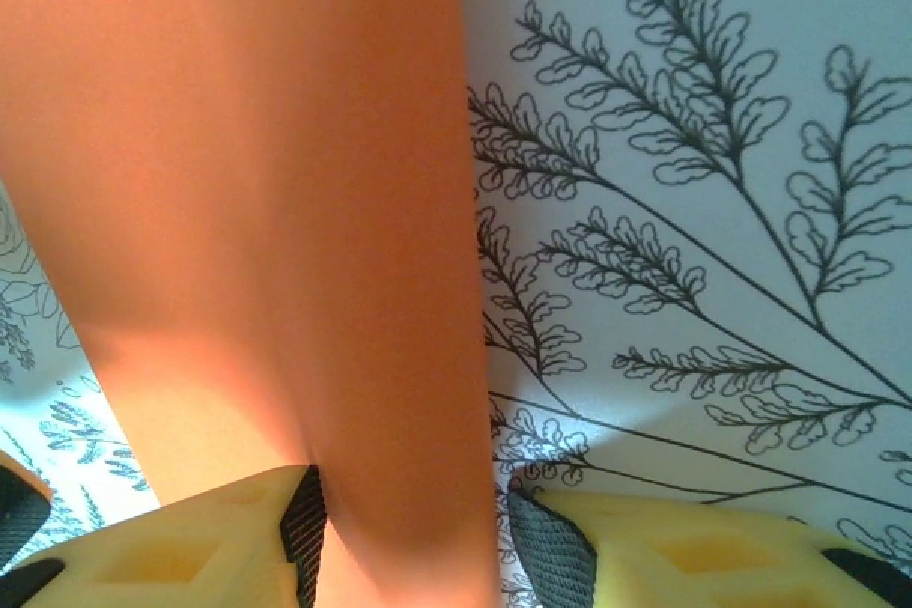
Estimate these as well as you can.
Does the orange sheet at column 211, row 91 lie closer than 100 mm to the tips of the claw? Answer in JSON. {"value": true}
